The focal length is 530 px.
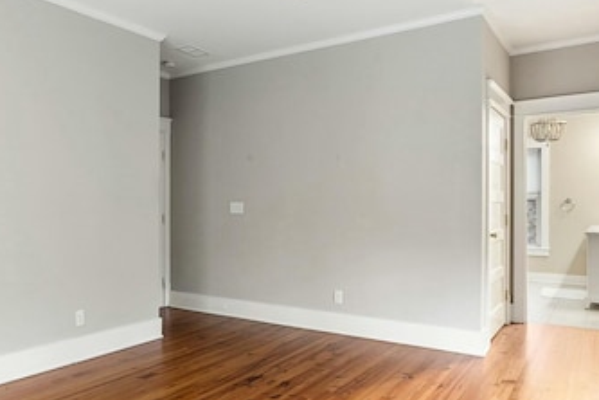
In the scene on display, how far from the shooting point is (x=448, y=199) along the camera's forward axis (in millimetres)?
4727

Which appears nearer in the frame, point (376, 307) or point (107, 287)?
point (107, 287)

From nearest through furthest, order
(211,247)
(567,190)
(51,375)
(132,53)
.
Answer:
(51,375) → (132,53) → (211,247) → (567,190)

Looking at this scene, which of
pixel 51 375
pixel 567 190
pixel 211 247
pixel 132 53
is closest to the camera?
pixel 51 375

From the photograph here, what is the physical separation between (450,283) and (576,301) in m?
3.39

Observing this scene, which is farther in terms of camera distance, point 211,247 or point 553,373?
point 211,247

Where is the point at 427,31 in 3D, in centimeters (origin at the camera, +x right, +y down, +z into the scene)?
(106, -145, 482)

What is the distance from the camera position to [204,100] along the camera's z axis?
6.02 metres

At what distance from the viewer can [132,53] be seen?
14.9 feet

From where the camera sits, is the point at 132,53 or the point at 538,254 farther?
the point at 538,254

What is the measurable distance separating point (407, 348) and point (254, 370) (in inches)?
57.3

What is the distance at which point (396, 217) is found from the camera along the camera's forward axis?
4955mm

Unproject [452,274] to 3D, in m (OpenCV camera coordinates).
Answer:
(1.25, 0.63, 4.70)

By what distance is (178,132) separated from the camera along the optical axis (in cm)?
620

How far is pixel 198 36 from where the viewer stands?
16.3 feet

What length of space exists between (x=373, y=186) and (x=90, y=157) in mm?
2543

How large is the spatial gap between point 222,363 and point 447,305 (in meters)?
1.96

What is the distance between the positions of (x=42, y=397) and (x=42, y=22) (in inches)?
105

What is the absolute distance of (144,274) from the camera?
15.1ft

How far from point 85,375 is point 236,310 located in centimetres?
229

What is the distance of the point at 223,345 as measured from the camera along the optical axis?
15.3 feet

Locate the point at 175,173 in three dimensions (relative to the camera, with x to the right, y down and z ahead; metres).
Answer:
(-1.51, -0.31, 6.24)

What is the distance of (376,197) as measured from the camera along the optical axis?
5.04 metres
